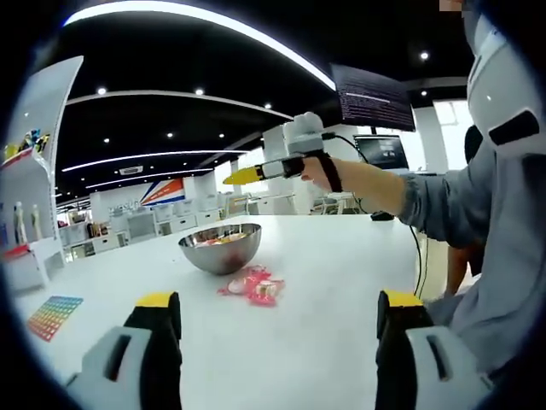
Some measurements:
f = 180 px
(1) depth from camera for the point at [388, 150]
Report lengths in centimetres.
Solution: Somewhere near 88.3 centimetres.
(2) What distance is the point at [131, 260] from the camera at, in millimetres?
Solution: The depth is 497 millimetres.
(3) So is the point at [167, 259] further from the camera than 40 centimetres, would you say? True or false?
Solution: true
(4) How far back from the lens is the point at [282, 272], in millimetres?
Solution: It's 360 millimetres away.
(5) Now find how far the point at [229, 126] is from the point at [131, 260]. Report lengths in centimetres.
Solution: Close to 457.7 centimetres.
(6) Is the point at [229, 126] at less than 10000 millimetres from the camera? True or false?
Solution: true
